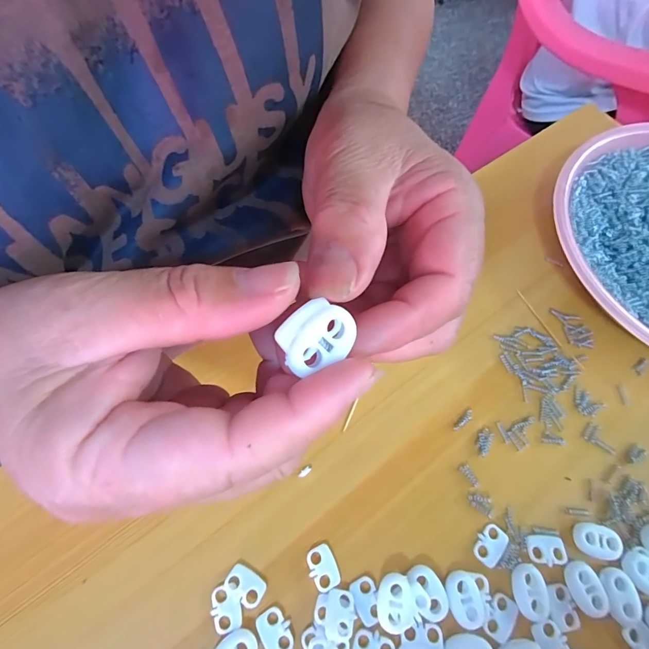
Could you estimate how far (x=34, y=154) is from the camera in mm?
127

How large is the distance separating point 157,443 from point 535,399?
0.679ft

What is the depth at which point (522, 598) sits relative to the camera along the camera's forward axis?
0.17 m

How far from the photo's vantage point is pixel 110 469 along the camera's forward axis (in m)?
0.08

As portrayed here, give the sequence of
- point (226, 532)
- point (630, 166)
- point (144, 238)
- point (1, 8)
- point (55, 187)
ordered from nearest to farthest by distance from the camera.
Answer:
point (1, 8)
point (55, 187)
point (144, 238)
point (226, 532)
point (630, 166)

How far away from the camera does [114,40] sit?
0.434 feet

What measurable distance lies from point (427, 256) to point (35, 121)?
13.7 cm

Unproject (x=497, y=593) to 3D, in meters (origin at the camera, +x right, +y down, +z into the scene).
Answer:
(0.082, 0.127, 0.176)

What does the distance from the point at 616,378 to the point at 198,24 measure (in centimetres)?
27.3

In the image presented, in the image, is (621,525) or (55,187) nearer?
(55,187)

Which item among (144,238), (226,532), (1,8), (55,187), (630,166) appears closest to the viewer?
(1,8)

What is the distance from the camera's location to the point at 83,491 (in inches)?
3.21

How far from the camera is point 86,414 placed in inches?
3.41

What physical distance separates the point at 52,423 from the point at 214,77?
129 millimetres

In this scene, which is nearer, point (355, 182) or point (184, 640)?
point (355, 182)

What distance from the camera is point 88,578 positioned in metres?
0.17

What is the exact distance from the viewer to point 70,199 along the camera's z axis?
5.54 inches

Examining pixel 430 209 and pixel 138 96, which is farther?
pixel 138 96

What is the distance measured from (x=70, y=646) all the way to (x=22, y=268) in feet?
0.55

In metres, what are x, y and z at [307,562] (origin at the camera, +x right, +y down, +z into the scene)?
(-0.008, 0.114, 0.177)

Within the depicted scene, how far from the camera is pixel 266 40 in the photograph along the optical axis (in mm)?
141

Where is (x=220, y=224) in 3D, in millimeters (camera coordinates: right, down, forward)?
(-51, -49, 183)

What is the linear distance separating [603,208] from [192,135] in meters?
0.26
